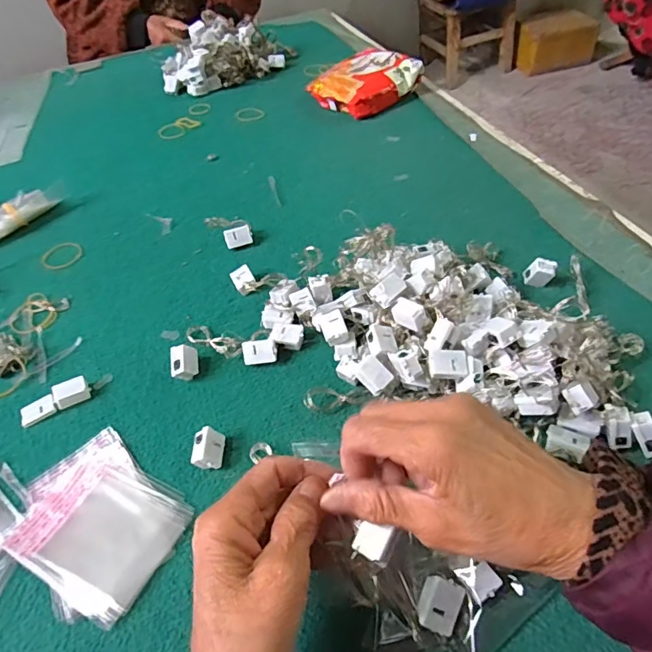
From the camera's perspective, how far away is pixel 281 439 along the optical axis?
37.2 centimetres

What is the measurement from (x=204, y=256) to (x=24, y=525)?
0.290 metres

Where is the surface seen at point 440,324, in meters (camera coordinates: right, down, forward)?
(0.086, -0.001, 0.374)

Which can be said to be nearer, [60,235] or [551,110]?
[60,235]

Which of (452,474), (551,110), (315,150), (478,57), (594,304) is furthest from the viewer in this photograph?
(478,57)

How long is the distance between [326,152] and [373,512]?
0.509 meters

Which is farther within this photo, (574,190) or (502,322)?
(574,190)

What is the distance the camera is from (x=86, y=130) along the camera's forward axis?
0.748 meters

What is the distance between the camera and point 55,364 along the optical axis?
1.449 feet

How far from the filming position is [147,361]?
1.435 ft

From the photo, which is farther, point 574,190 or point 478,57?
point 478,57

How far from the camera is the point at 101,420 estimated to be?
1.306ft

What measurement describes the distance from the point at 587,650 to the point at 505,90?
6.274 feet

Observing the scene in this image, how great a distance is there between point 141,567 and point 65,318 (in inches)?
10.49

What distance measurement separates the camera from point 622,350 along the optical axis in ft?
1.224

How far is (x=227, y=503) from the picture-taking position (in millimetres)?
244

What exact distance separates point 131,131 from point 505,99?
1.487m

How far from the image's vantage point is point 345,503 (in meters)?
0.251

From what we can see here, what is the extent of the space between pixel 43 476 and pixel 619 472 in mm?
378

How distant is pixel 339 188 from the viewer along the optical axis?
23.21 inches

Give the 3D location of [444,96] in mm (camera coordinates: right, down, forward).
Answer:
(171, -332, 717)

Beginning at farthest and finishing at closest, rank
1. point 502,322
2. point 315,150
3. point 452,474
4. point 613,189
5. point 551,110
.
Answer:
point 551,110
point 613,189
point 315,150
point 502,322
point 452,474

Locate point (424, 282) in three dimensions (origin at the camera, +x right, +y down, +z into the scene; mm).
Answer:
(80, -36, 402)
